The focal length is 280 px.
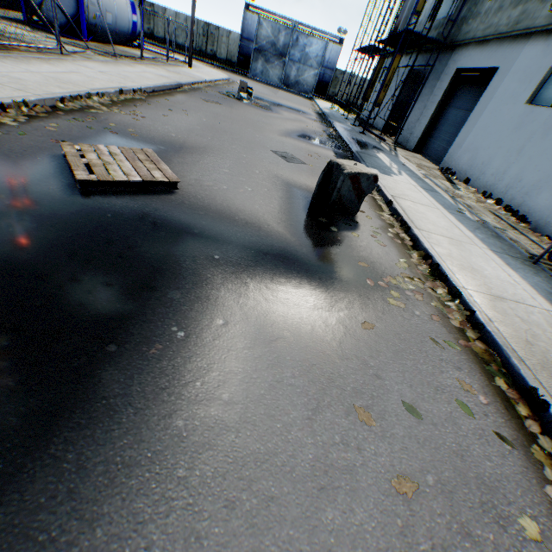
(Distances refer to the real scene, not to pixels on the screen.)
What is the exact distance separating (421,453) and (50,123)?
718 cm

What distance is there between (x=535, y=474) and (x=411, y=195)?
6667 mm

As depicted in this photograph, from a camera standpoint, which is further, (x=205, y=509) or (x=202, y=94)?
(x=202, y=94)

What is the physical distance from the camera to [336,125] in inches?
627

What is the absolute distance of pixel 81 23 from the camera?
1380 centimetres

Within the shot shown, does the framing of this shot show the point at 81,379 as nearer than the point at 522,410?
Yes

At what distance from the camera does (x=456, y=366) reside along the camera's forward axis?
9.44 ft

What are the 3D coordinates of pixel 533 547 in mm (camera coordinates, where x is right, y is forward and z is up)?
(1626, 1743, -1713)

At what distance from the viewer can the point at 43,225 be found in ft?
9.35

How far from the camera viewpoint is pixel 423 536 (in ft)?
5.36

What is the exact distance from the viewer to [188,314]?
245 cm

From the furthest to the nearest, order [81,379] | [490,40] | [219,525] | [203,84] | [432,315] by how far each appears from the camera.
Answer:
[203,84] → [490,40] → [432,315] → [81,379] → [219,525]

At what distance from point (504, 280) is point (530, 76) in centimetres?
957

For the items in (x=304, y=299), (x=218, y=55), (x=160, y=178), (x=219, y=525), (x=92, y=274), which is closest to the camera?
(x=219, y=525)

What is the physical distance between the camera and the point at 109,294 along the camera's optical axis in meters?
2.39

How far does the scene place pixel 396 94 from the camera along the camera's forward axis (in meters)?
20.3

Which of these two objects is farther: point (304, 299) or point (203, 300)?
point (304, 299)

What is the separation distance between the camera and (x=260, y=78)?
111ft

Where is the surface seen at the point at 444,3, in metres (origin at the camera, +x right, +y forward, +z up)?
(10.12, 16.56, 16.38)

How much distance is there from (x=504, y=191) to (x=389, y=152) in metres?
5.42

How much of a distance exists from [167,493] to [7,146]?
5092 mm

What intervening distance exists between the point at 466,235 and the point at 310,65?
36253 millimetres

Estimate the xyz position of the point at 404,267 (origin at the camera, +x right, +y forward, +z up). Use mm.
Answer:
(1994, 4297, 128)
